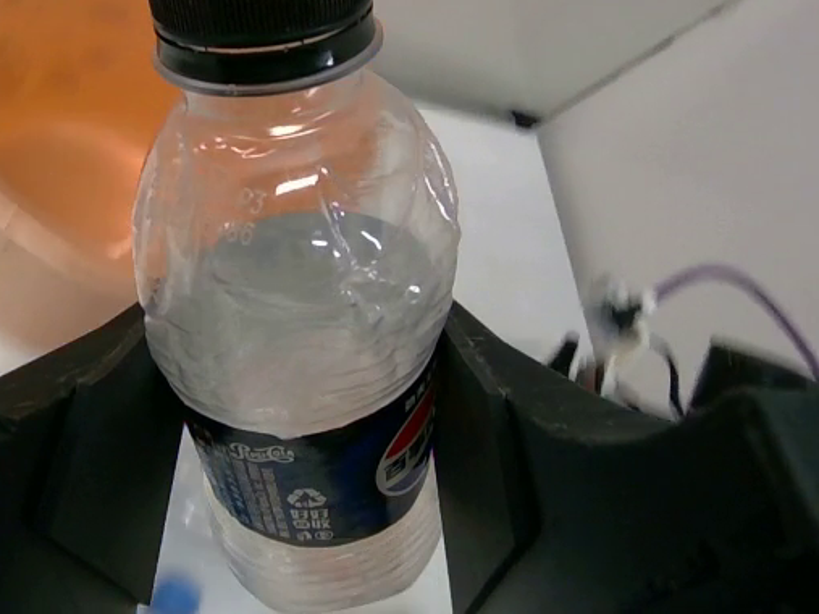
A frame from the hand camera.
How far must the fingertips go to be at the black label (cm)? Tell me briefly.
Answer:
Something like 5cm.
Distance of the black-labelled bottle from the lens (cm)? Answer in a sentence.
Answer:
I'd estimate 9cm.
